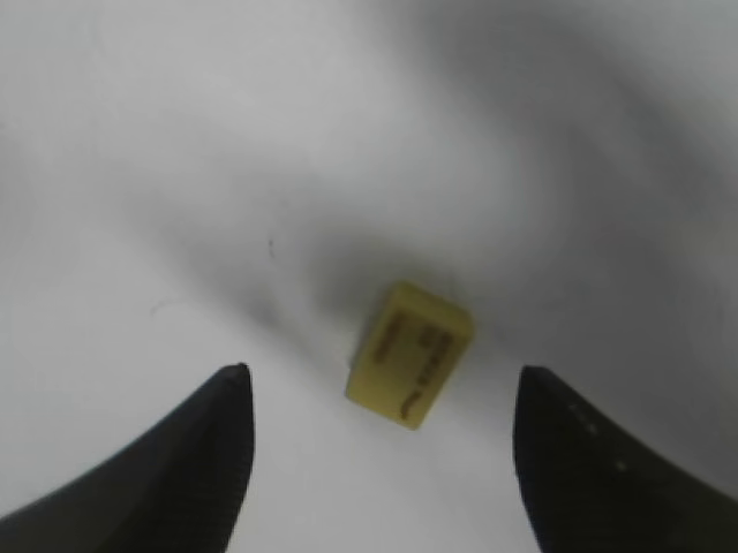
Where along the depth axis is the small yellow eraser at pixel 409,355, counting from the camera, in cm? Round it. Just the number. 14
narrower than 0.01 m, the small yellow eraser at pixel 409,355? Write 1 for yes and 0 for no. 0
